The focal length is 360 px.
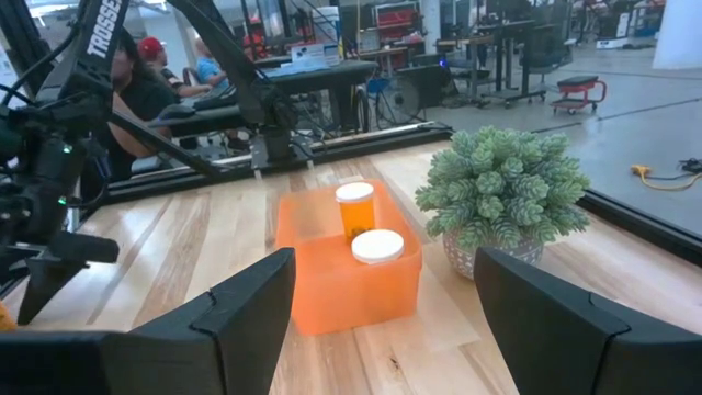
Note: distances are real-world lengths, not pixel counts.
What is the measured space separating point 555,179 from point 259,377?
29.7 centimetres

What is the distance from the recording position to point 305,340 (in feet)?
1.027

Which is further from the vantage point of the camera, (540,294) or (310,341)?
(310,341)

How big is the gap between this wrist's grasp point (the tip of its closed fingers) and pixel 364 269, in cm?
17.2

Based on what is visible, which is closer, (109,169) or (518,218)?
(518,218)

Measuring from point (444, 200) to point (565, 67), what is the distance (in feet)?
14.730

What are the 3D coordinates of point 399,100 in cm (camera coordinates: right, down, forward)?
(48.6, -100.4, 359.3)

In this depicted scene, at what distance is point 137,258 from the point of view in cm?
48.3

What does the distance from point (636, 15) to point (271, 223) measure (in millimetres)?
4877

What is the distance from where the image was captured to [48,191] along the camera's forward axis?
0.379 meters

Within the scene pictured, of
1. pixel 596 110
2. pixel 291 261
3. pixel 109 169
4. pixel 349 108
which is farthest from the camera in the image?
pixel 596 110

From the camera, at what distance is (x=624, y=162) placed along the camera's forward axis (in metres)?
2.508

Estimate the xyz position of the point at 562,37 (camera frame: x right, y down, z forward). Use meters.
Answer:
(2.152, -1.656, 3.602)

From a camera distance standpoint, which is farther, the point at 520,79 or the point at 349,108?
the point at 520,79

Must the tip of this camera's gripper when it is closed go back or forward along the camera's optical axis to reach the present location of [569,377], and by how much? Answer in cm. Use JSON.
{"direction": "back", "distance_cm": 4.3}

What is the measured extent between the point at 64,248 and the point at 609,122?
4058mm

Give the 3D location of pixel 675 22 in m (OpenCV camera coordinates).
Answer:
(3.273, -1.795, 3.576)

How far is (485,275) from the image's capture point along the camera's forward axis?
9.9 cm

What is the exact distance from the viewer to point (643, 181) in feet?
7.354

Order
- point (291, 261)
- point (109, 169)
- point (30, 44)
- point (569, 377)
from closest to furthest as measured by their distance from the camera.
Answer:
1. point (569, 377)
2. point (291, 261)
3. point (30, 44)
4. point (109, 169)

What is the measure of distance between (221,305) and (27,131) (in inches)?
17.86

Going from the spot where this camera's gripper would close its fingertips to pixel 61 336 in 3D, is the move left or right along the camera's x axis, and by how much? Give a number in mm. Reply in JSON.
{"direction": "left", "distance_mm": 40}

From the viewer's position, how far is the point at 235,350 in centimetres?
6.6

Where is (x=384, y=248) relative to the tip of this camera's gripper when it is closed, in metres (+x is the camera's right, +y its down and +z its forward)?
(0.019, 0.025, 0.211)

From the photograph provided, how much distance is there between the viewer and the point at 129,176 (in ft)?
2.451

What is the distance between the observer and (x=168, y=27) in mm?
2838

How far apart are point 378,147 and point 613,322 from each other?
0.736 m
